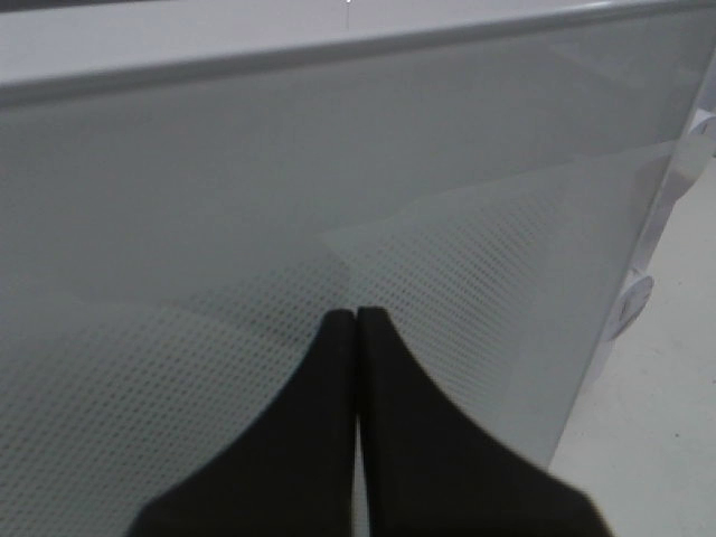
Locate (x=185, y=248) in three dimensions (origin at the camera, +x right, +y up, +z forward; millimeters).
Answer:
(-31, -1, 101)

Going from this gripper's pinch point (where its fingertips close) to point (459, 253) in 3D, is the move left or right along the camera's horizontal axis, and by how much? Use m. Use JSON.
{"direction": "right", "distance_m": 0.026}

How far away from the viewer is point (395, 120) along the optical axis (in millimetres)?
110

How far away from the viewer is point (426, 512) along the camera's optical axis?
0.055 meters

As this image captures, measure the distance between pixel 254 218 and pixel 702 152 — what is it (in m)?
0.181

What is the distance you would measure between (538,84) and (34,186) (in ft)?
0.338

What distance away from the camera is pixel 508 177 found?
136 millimetres

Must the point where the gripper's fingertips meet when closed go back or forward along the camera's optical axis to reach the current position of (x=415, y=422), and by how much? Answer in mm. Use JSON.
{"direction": "back", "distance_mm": 44}

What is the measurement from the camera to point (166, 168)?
0.306ft

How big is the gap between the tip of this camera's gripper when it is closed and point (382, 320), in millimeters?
20

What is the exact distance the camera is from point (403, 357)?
95 mm

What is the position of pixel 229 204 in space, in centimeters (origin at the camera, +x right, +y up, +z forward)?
(-2.3, 0.7, 10.1)

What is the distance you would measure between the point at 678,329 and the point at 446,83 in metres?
0.369

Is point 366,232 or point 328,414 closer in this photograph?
point 328,414

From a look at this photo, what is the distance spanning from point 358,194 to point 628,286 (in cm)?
16.8

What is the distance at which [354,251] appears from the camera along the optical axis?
120 millimetres

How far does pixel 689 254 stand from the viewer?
1.560ft

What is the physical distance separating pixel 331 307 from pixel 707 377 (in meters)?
0.343

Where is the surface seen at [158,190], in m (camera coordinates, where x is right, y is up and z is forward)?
(-0.034, 0.009, 0.094)

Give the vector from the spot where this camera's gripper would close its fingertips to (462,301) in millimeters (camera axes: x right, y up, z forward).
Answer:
(29, 16, 29)

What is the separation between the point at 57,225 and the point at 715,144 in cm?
21.9

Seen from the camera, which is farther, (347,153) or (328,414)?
(347,153)

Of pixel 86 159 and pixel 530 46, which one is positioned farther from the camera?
pixel 530 46

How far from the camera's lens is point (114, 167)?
89mm

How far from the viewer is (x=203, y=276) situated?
105mm
